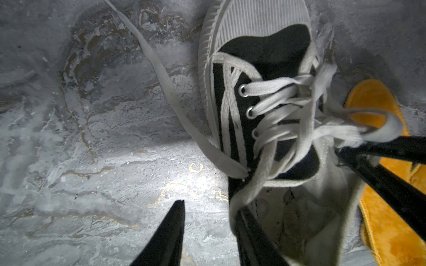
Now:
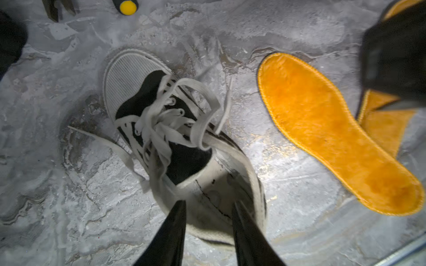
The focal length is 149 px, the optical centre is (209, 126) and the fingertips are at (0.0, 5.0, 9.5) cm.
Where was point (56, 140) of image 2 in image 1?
[64, 32]
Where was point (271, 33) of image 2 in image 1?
[381, 57]
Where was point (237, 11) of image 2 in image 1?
[365, 11]
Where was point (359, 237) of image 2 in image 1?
out of view
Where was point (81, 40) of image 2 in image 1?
out of view
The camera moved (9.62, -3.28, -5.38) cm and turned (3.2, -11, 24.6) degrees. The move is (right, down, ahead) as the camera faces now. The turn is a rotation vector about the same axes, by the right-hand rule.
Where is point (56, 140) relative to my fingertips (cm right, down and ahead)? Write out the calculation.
Same point in image 1: (64, 32)
Lens distortion: small
With the camera's turn undone = (64, 32) rotated by (-3.2, 11, -24.6) degrees = (95, 107)
Shift in x = 95 - 56 = 39 px
Pixels from centre = 95 - 209 = -114 px
Depth = (focal length · move right - pixels from centre · move ahead) / shift = (149 · 9.62 - (-114) · (-5.38)) / 39 = (1433.38 - 613.32) / 39 = 820.06 / 39 = 21.0 cm
Right of the camera = (x - centre x) · depth / focal length = (56 - 209) · 21.0 / 149 = -21.6 cm
Down from the camera = (y - centre y) · depth / focal length = (140 - 126) · 21.0 / 149 = 2.0 cm
From the fingertips = (right, down, depth) - fingertips = (-21.6, 2.0, 21.0) - (0.0, 5.0, 9.5) = (-21.6, -3.0, 11.5) cm
Between the fingers? no
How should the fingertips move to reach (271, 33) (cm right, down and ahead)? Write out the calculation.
Same point in image 1: (381, 57)
Lens distortion: small
With the camera's turn undone = (381, 57) rotated by (-3.2, 11, -24.6) degrees = (396, -35)
Shift in x = 396 - 271 = 125 px
Pixels from centre = 396 - 209 = 187 px
Depth = (focal length · move right - pixels from centre · move ahead) / shift = (149 · 9.62 - 187 · (-5.38)) / 125 = (1433.38 - (-1006.06)) / 125 = 2439.44 / 125 = 19.5 cm
Right of the camera ≈ 8.2 cm
Down from the camera ≈ -11.4 cm
From the fingertips = (right, down, depth) - fingertips = (8.2, -11.4, 19.5) - (0.0, 5.0, 9.5) = (8.2, -16.4, 10.0) cm
Between the fingers? no
